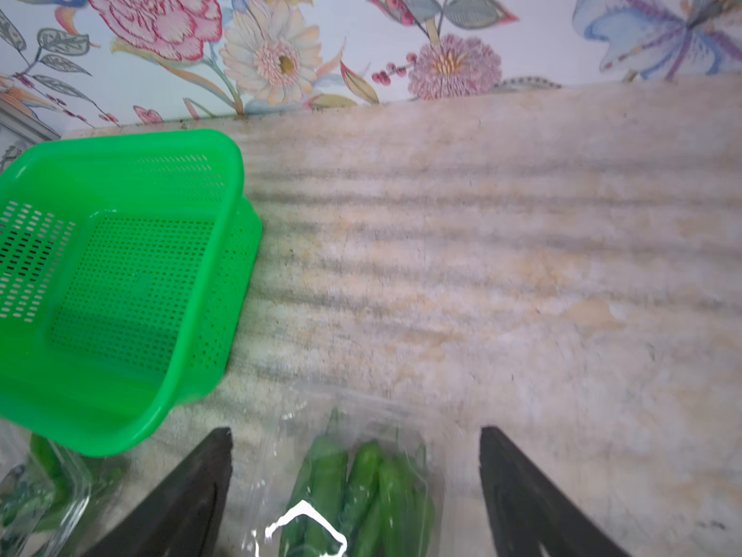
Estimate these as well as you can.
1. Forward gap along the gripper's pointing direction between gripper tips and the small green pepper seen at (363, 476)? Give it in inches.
3.0 in
